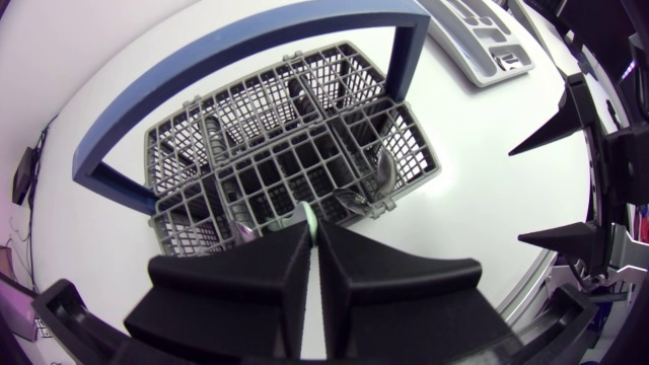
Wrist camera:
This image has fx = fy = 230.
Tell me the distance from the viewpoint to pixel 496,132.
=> Its depth is about 292 mm.
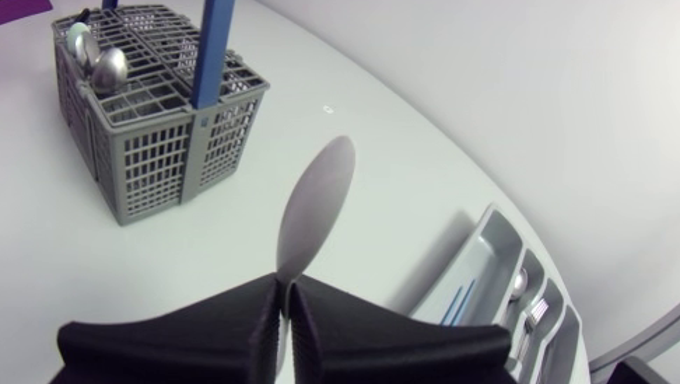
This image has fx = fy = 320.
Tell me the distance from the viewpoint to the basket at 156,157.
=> Its depth is about 211 mm.
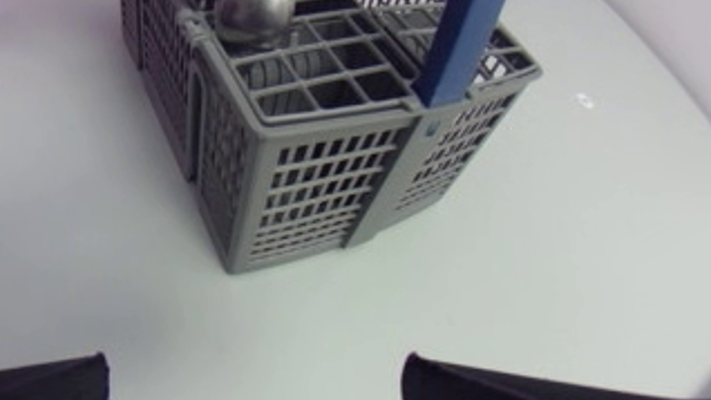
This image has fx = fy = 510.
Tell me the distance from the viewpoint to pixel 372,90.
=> Its depth is about 193 mm.
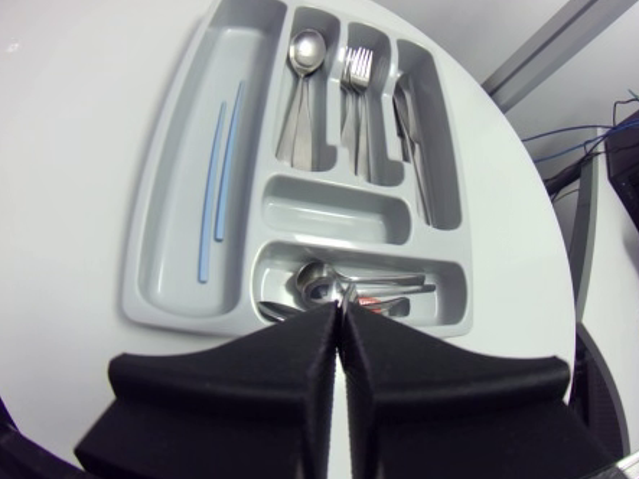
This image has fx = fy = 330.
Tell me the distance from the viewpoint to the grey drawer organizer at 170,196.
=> Its depth is about 252 mm.
